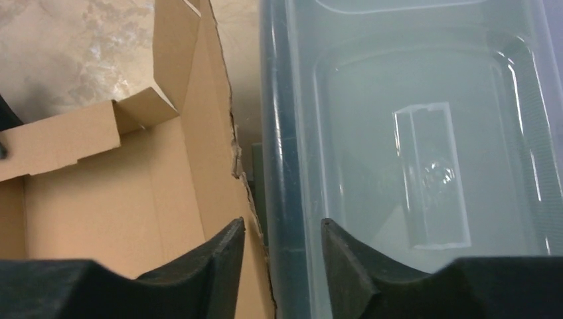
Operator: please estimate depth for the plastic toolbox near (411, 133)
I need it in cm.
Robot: 16.6 centimeters
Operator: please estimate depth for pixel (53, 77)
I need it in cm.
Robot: 41.7 centimeters
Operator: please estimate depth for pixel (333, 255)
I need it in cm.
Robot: 10.2 centimeters
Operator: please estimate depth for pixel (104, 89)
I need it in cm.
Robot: 41.0 centimeters
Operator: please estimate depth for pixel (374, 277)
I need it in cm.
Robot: 6.6 centimeters
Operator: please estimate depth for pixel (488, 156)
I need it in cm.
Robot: 16.1 centimeters
